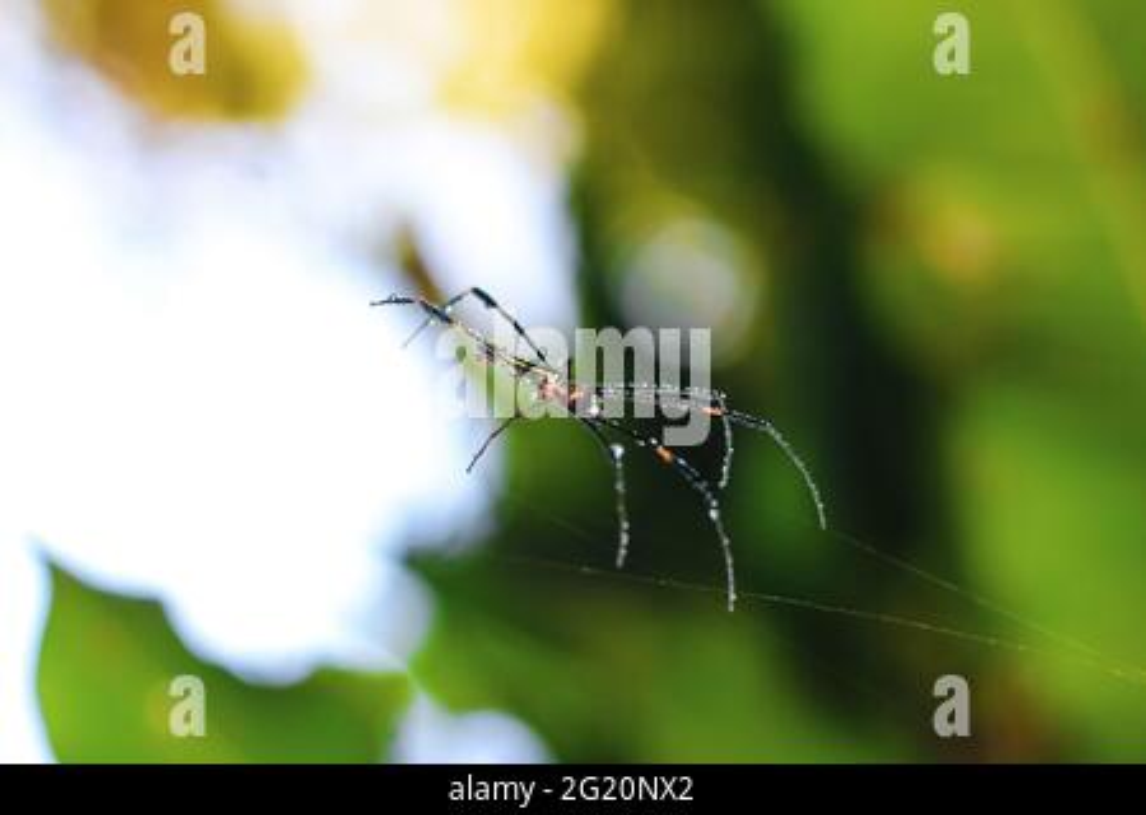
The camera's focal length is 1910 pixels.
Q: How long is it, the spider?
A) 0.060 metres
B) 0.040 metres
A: A)
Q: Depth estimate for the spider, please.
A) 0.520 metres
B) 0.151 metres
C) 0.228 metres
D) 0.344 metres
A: C)
